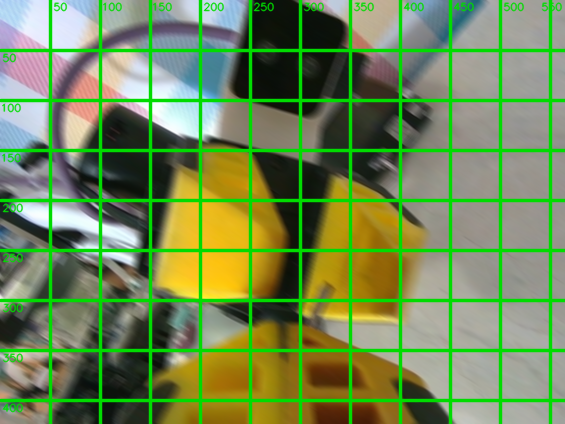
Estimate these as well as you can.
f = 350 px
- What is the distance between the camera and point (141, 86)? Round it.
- Close to 65 cm.
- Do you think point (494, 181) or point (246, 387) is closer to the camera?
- The closer one is point (246, 387).
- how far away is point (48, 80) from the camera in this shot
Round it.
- The depth is 63 cm.
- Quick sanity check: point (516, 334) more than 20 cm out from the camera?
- Yes
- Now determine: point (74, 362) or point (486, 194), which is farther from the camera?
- The more distant is point (74, 362).
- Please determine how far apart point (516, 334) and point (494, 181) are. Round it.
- Approximately 17 cm.
